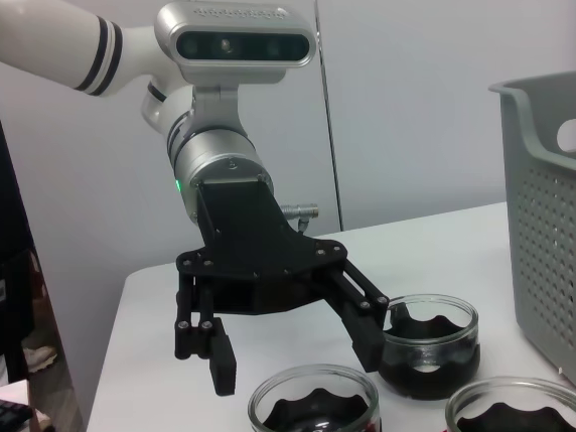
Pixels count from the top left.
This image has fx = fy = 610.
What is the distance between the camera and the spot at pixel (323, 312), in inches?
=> 22.5 inches
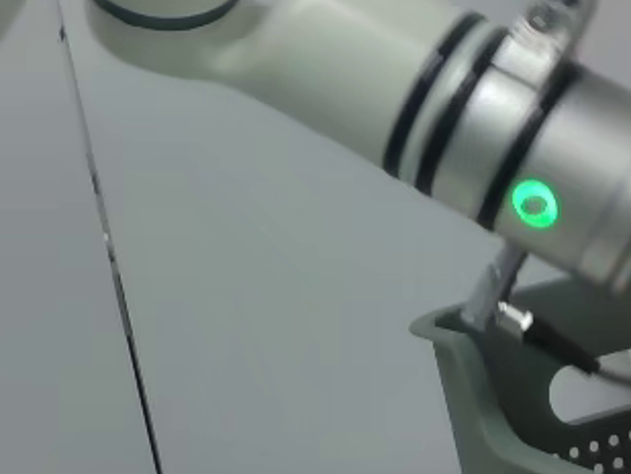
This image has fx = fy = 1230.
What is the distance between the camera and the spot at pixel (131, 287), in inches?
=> 33.8 inches
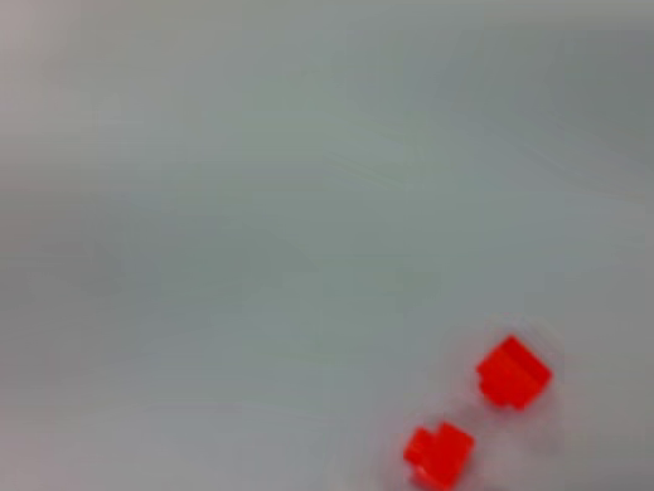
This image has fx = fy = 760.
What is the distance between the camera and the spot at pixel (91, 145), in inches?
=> 9.3 inches
